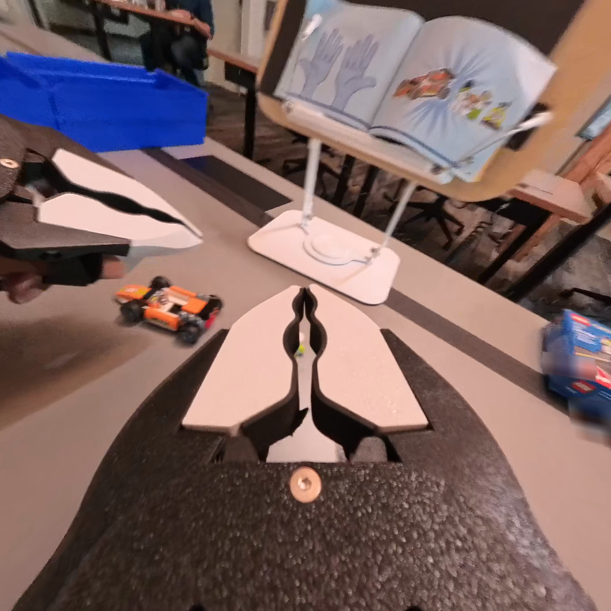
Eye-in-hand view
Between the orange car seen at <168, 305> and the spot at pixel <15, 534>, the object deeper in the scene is the orange car seen at <168, 305>.
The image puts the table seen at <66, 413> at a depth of 0.197 m.
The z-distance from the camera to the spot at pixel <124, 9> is 2.219 m.
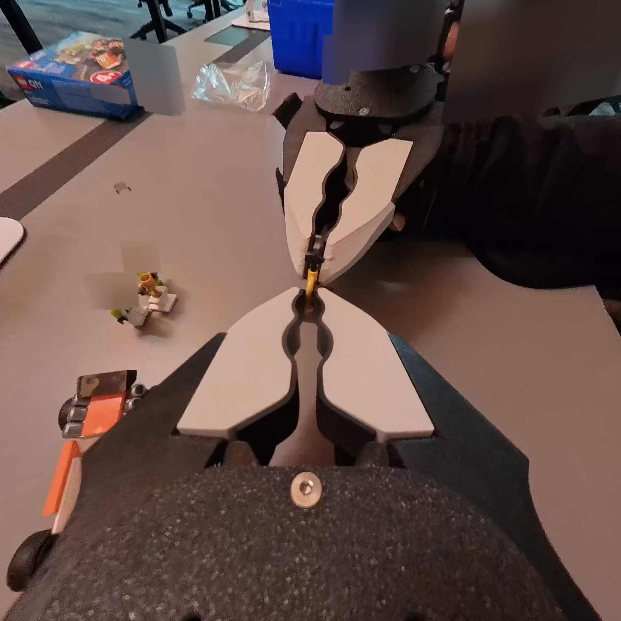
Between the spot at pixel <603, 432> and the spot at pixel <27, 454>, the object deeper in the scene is the spot at pixel <603, 432>.
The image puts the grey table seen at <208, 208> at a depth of 0.283 m.
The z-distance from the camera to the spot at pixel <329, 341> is 0.093 m.
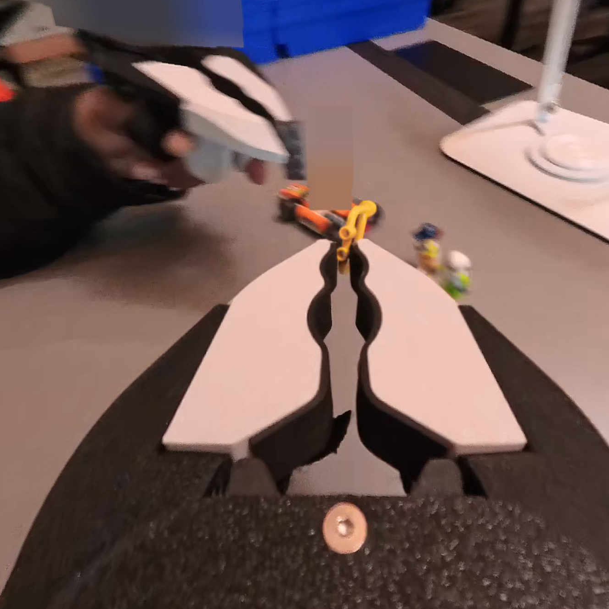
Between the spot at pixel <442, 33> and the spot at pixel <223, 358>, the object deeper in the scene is the spot at pixel <442, 33>.
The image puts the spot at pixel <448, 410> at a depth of 0.069 m.
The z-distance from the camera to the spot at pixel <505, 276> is 0.264 m.
